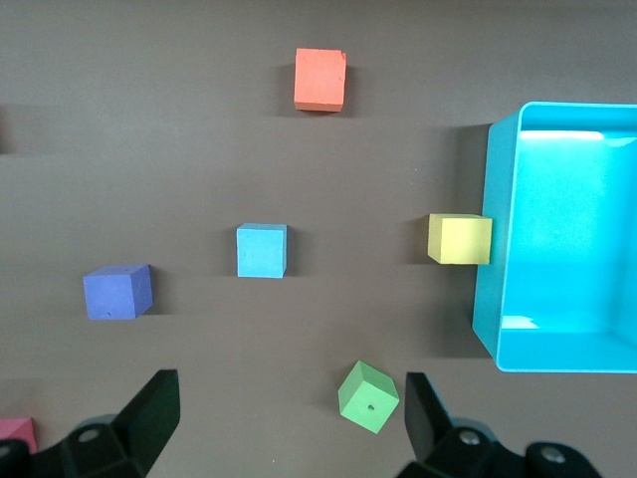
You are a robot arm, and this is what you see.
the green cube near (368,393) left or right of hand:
Right.
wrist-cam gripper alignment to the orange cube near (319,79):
13 mm right; 216 mm up.
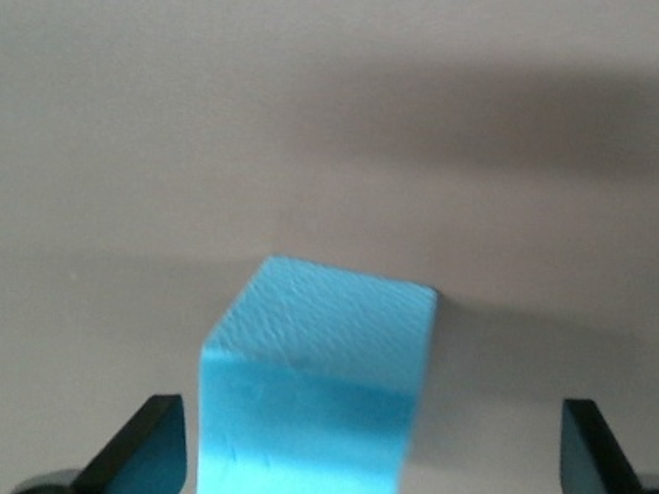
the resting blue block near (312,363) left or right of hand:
Left.
